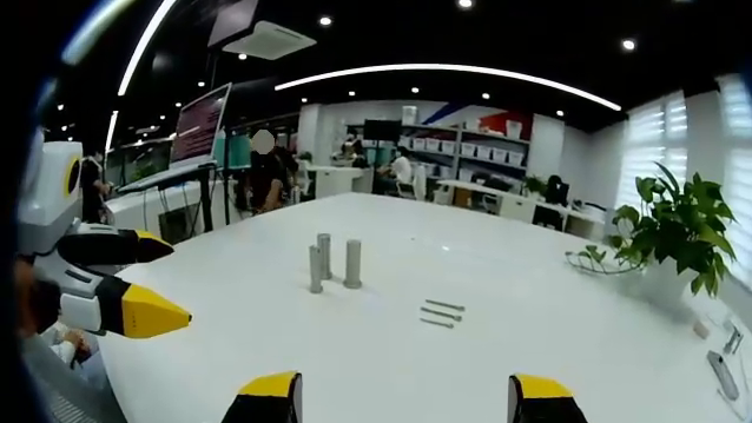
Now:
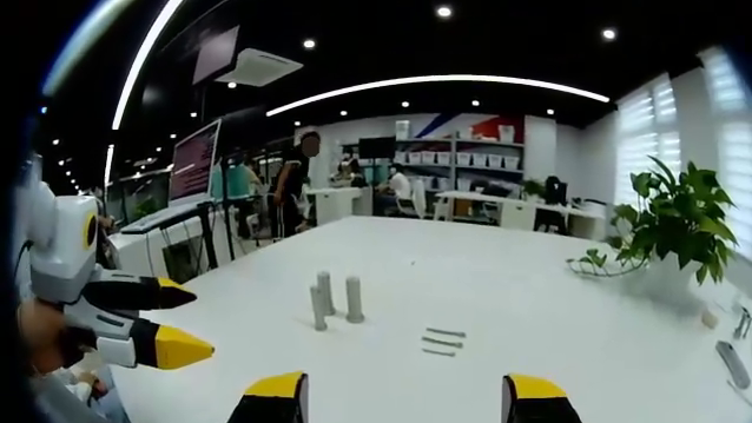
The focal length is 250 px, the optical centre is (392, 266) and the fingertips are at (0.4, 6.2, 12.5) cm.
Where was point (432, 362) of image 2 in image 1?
[430, 334]
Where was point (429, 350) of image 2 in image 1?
[427, 320]
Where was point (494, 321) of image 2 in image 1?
[493, 300]
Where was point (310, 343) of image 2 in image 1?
[304, 306]
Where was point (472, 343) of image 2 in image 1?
[469, 318]
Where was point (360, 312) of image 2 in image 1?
[357, 279]
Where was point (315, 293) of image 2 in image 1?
[314, 253]
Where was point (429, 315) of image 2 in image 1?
[428, 289]
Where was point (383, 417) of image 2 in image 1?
[379, 385]
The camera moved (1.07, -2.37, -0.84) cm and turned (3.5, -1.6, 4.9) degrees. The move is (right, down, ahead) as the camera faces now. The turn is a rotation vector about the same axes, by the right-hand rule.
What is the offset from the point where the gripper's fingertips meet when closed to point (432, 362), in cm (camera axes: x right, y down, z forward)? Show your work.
Same point in image 1: (430, 334)
Lens distortion: too large to triangulate
Estimated depth ~ 26.7 cm
Right of the camera ~ 4.5 cm
Down from the camera ~ 10.9 cm
Offset = (right, down, depth) - fingertips = (4.5, 10.9, 26.7) - (0.4, 6.2, 12.5) = (4.1, 4.7, 14.2) cm
If I closed now, would that point be between the fingertips? no
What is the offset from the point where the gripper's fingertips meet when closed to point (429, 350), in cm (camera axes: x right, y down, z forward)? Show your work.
Same point in image 1: (427, 320)
Lens distortion: too large to triangulate
Estimated depth ~ 28.8 cm
Right of the camera ~ 4.4 cm
Down from the camera ~ 10.1 cm
Offset = (right, down, depth) - fingertips = (4.4, 10.1, 28.8) - (0.4, 6.2, 12.5) = (4.0, 3.9, 16.3) cm
If I closed now, would that point be between the fingertips? no
